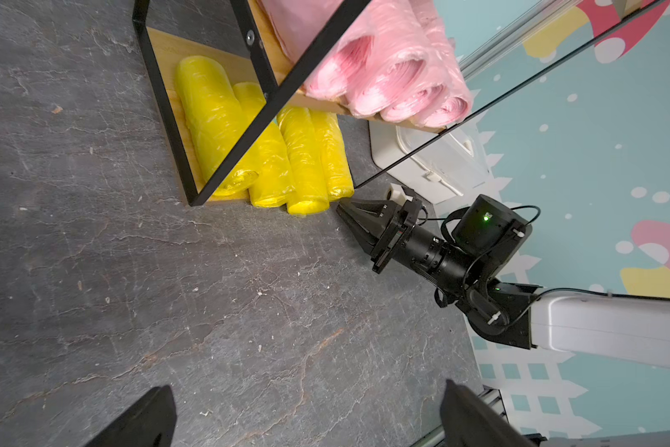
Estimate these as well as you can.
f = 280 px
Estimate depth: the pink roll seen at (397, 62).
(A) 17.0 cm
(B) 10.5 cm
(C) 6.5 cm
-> A
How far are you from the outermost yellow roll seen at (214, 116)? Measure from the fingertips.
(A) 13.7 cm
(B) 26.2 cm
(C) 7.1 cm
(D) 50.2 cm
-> B
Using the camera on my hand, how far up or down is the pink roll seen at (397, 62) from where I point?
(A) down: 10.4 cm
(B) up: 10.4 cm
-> B
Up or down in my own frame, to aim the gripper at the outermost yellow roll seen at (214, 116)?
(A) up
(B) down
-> A
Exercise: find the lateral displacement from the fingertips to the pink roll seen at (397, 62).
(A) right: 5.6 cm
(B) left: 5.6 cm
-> A
